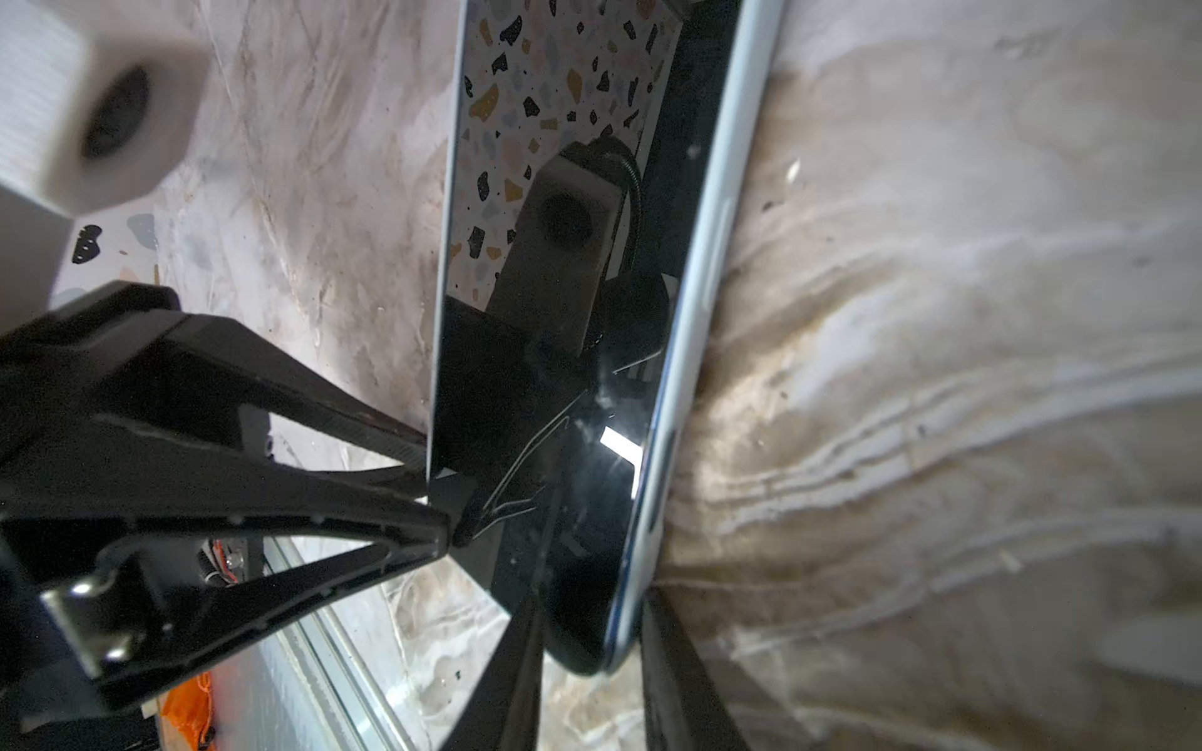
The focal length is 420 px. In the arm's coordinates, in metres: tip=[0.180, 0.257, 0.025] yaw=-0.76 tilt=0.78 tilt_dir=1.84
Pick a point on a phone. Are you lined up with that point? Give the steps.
Phone: at (544, 377)
Spot straight below the gripper: (599, 604)
Error right in the picture ≈ -0.017 m
Error up in the picture ≈ 0.049 m
Picture right, in the arm's axes = (cos(yaw), sin(yaw)) = (cos(-0.76), sin(-0.76)) = (0.725, -0.689)
Picture up, in the arm's axes = (-sin(yaw), cos(yaw)) = (0.689, 0.725)
Move = error right * picture right + error up * picture up = -0.017 * (0.725, -0.689) + 0.049 * (0.689, 0.725) = (0.021, 0.047) m
Goal = tip + move = (0.180, 0.257) + (0.021, 0.047) = (0.201, 0.304) m
Length of the move = sqrt(0.021^2 + 0.047^2) = 0.051 m
Lined up (within 0.02 m)? 0.051 >= 0.02, so no
